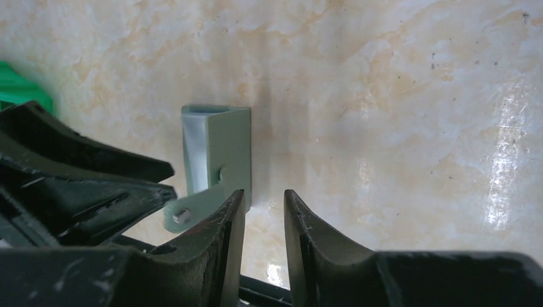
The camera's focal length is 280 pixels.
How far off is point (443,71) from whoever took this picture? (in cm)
about 18.9cm

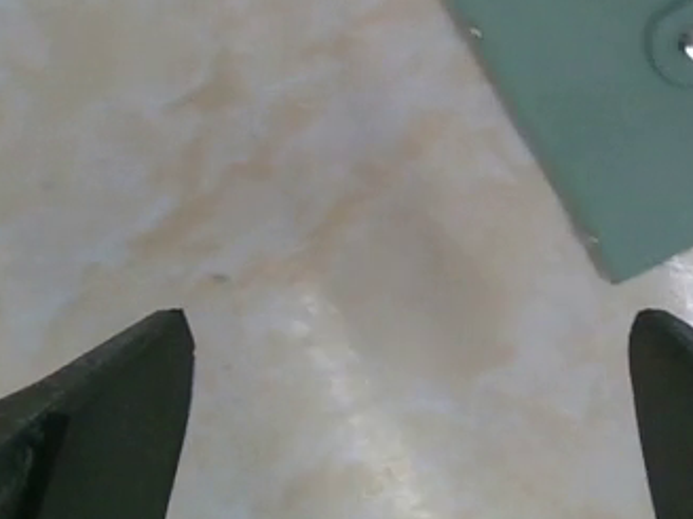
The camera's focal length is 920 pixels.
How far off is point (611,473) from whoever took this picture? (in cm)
about 28.5cm

